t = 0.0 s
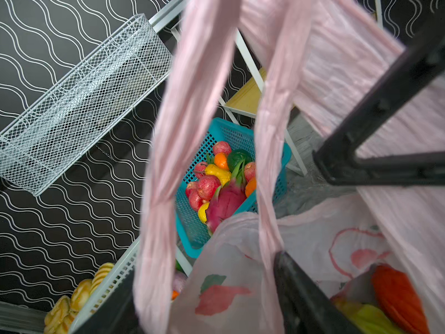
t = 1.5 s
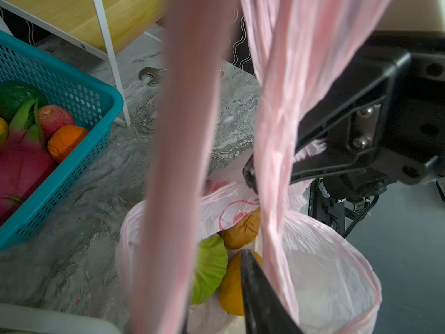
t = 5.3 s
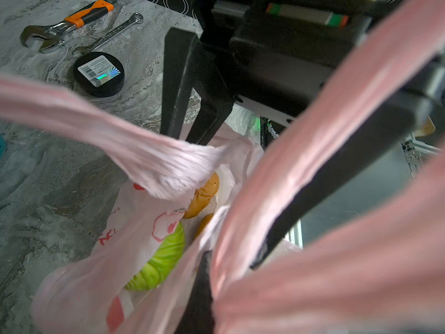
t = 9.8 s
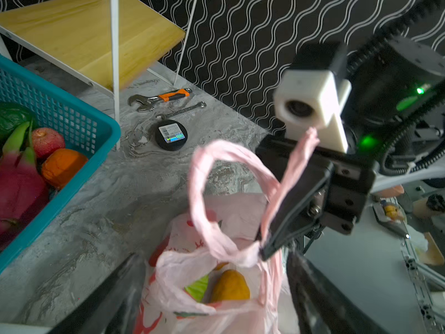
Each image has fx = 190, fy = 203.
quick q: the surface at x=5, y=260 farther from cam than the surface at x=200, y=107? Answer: no
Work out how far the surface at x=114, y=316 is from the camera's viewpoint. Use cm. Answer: about 6.4 cm
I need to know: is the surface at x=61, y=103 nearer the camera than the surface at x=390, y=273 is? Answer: yes
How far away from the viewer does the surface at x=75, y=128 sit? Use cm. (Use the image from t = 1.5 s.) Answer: about 28.6 cm
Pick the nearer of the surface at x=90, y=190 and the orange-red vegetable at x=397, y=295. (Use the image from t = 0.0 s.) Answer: the orange-red vegetable at x=397, y=295
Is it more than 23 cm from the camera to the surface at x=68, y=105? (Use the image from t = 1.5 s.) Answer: yes
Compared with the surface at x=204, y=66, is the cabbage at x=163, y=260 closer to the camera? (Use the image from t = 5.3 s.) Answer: no
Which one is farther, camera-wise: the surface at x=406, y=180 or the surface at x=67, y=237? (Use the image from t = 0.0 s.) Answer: the surface at x=67, y=237
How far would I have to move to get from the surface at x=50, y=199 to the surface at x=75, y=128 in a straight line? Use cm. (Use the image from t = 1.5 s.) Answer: about 10.4 cm
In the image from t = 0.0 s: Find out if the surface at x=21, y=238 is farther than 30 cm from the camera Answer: yes
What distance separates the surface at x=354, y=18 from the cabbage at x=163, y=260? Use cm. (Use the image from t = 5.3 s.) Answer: about 26.1 cm
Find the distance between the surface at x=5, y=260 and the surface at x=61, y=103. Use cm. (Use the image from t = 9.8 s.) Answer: about 23.6 cm
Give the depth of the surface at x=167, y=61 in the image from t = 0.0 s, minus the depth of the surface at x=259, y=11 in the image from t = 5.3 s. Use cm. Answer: 30.7 cm
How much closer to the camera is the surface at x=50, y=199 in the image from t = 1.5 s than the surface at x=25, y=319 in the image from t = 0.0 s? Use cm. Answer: 29.4 cm
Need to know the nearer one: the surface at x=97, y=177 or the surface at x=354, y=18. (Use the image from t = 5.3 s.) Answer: the surface at x=354, y=18
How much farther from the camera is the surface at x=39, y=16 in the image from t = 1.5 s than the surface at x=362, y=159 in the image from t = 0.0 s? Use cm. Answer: 15.4 cm
